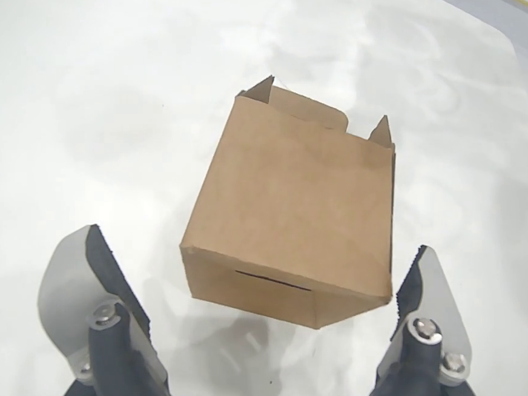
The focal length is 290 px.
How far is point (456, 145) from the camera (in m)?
0.288
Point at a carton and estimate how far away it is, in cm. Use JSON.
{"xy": [295, 201], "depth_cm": 12.0}
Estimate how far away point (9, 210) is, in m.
0.167
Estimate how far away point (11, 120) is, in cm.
19.1
